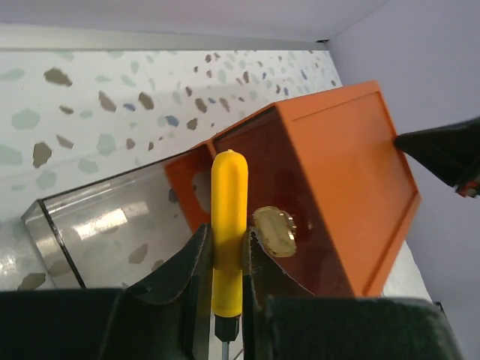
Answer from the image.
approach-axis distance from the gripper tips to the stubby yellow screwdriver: 0.6 cm
